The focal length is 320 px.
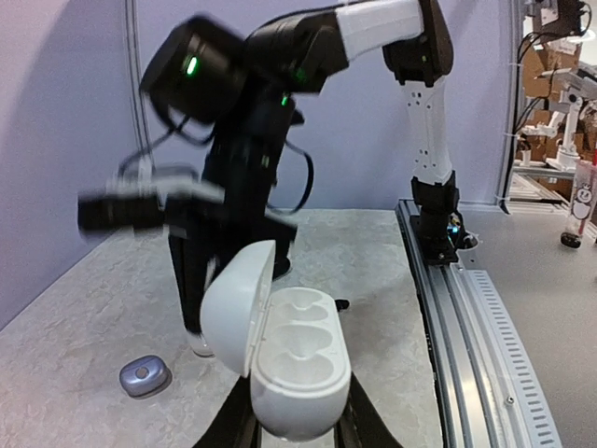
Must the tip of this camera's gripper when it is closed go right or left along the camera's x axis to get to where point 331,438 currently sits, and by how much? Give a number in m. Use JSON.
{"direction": "right", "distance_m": 0.035}

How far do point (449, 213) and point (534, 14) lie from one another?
1.943 feet

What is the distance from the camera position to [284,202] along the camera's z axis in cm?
88.0

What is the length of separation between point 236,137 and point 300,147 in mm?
593

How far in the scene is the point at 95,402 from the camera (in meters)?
0.293

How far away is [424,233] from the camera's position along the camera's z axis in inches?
23.58

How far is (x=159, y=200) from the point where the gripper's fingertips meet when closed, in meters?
0.137

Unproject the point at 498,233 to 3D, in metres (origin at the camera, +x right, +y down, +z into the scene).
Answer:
(0.459, 0.033, 0.620)

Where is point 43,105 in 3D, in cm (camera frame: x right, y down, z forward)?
(-53.7, -24.0, 49.7)

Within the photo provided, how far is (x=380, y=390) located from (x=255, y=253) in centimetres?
30.4

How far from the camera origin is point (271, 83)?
0.229 meters

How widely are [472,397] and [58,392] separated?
0.516 metres

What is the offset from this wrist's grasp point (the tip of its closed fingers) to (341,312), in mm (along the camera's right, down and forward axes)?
(66, 83, 354)

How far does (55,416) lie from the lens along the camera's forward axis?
0.260m

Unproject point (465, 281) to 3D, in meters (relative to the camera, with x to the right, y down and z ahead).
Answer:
(0.287, 0.106, 0.482)

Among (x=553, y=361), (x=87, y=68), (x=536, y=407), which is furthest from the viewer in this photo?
(x=87, y=68)

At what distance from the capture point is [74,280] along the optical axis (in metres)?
0.536

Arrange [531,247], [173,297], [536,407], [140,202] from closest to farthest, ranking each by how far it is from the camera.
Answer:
[140,202], [536,407], [173,297], [531,247]

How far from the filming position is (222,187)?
0.728 feet

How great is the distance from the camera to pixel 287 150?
0.818 metres

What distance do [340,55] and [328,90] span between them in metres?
0.523

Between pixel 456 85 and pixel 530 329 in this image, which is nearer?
pixel 530 329

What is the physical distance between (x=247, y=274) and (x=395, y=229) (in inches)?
25.04

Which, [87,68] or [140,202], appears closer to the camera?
[140,202]

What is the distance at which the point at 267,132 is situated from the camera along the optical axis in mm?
233

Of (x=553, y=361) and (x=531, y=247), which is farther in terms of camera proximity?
(x=531, y=247)

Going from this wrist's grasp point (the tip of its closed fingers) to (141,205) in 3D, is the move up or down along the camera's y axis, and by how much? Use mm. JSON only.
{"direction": "up", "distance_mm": 60}
